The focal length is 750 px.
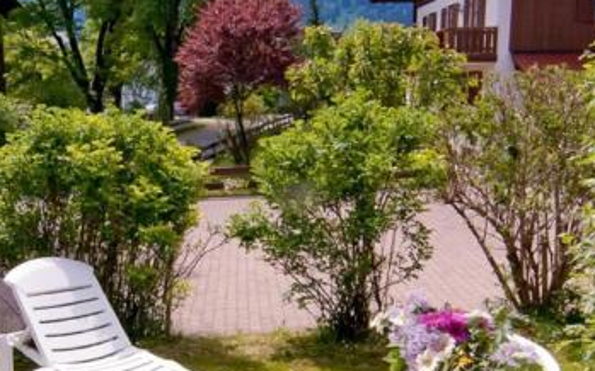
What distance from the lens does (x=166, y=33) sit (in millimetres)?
30221

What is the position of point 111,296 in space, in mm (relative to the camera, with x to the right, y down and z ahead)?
(-1550, 931, 6206)

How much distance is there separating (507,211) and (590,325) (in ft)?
11.8

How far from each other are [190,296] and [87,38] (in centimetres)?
1976

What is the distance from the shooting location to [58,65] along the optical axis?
25.1 m

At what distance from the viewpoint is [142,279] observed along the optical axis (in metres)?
5.92

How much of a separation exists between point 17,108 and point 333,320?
633 inches

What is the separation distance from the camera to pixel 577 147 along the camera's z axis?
6.73 m

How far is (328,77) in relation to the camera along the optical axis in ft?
57.5

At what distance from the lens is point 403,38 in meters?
17.0

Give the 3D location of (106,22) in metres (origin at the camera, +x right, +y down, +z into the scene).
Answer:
(-6.45, -5.50, 24.74)

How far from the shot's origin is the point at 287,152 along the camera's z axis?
613 centimetres

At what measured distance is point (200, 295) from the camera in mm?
9030

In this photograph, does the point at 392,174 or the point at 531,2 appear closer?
the point at 392,174

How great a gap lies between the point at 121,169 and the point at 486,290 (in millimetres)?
5210

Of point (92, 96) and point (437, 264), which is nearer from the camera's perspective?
point (437, 264)

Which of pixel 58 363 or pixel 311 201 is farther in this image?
pixel 311 201

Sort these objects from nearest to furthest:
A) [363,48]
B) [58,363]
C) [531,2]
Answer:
[58,363] < [363,48] < [531,2]

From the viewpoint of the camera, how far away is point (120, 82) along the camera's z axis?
26798mm

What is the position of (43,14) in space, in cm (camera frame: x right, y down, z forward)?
(-821, -554, 2352)

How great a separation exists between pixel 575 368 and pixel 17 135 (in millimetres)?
4775

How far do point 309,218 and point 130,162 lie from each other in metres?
1.52

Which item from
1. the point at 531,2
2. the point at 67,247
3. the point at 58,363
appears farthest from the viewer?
the point at 531,2
